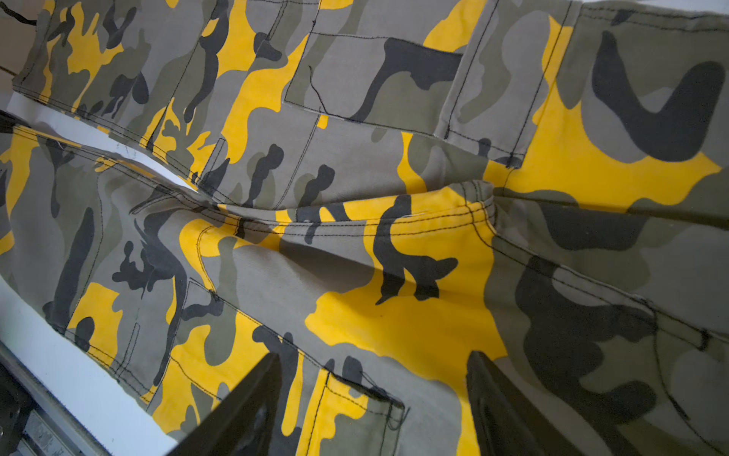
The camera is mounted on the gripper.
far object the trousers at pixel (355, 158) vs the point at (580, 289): trousers at pixel (355, 158)
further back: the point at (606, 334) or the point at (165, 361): point at (165, 361)
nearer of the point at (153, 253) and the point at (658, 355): point at (658, 355)
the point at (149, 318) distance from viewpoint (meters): 0.25
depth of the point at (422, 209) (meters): 0.16
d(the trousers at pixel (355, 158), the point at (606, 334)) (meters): 0.19
